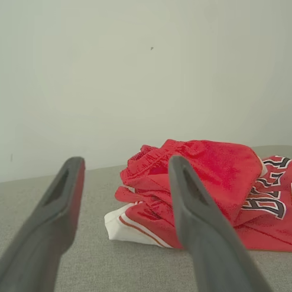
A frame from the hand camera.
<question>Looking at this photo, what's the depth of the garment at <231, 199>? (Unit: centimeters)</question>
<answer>Roughly 30.0 centimeters.</answer>
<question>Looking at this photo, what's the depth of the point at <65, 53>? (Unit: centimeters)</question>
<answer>Roughly 62.5 centimeters.</answer>
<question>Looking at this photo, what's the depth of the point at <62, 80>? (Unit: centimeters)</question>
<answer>Roughly 64.0 centimeters.</answer>
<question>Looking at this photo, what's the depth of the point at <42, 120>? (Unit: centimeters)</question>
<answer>Roughly 66.6 centimeters.</answer>
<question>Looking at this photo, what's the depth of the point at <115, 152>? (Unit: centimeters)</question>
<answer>Roughly 68.9 centimeters.</answer>
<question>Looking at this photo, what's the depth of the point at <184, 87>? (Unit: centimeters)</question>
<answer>Roughly 64.8 centimeters.</answer>
